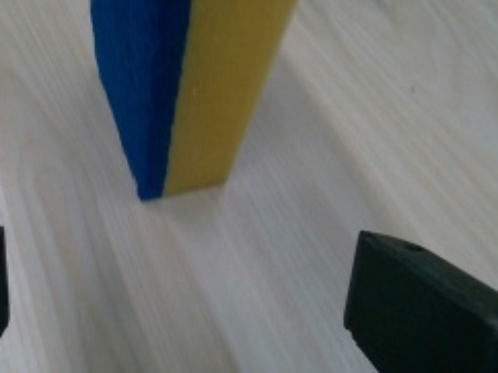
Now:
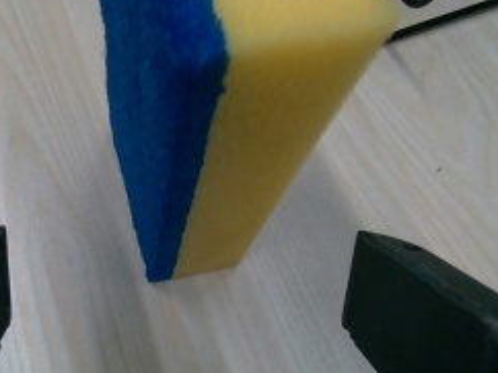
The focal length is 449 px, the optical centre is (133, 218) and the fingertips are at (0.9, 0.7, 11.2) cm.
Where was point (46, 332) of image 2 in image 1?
[44, 258]
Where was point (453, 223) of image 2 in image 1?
[428, 136]
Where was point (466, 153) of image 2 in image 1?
[437, 74]
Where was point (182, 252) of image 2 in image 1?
[170, 173]
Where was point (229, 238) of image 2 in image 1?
[213, 156]
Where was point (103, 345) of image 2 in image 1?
[101, 262]
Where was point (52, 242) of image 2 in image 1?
[44, 170]
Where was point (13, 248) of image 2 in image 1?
[6, 178]
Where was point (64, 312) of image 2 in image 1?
[60, 234]
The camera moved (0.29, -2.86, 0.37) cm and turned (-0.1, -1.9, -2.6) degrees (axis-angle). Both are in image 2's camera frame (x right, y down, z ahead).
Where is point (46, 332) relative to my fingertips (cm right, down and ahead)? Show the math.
Match in image 1: (44, 258)
Lens distortion: small
With the camera's turn undone = (44, 258) rotated by (0.1, 1.9, 2.6) degrees = (58, 253)
Parallax in y = 253 - 332 = -79 px
Pixels from centre = 253 - 218 = 35 px
Depth = (focal length * move down - pixels from centre * move ahead) / parallax = (449 * (-2.86) - 35 * 0.37) / (-79) = (-1284.14 - 12.95) / (-79) = -1297.09 / (-79) = 16.4 cm
Right of the camera = (x - centre x) * depth / focal length = (46 - 133) * 16.4 / 449 = -3.2 cm
Down from the camera = (y - centre y) * depth / focal length = (332 - 218) * 16.4 / 449 = 4.2 cm
From the fingertips = (right, down, depth) - fingertips = (-3.2, 4.2, 16.4) - (0.9, 0.7, 11.2) = (-4.1, 3.5, 5.2) cm
Between the fingers? no
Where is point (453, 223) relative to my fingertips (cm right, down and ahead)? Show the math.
Match in image 1: (428, 136)
Lens distortion: small
With the camera's turn undone = (428, 136) rotated by (0.1, 1.9, 2.6) degrees = (453, 147)
Parallax in y = 147 - 223 = -76 px
Pixels from centre = 147 - 218 = -71 px
Depth = (focal length * move down - pixels from centre * move ahead) / parallax = (449 * (-2.86) - (-71) * 0.37) / (-76) = (-1284.14 - (-26.27)) / (-76) = -1257.87 / (-76) = 16.6 cm
Right of the camera = (x - centre x) * depth / focal length = (453 - 133) * 16.6 / 449 = 11.8 cm
Down from the camera = (y - centre y) * depth / focal length = (223 - 218) * 16.6 / 449 = 0.2 cm
From the fingertips = (right, down, depth) - fingertips = (11.8, 0.2, 16.6) - (0.9, 0.7, 11.2) = (10.9, -0.5, 5.4) cm
Between the fingers? no
